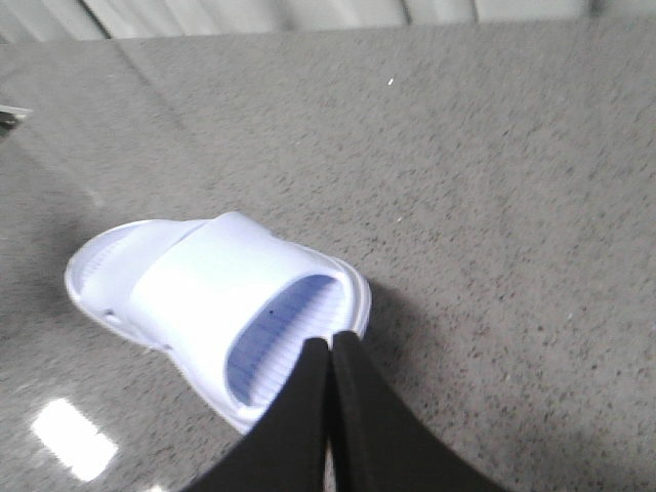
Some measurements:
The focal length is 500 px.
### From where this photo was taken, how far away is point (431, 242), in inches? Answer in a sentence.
The range from the camera to point (431, 242) is 13 in.

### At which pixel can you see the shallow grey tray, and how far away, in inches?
I can't tell, because I don't see any shallow grey tray.

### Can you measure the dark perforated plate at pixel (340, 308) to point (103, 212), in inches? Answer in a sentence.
I can't find the dark perforated plate in this picture.

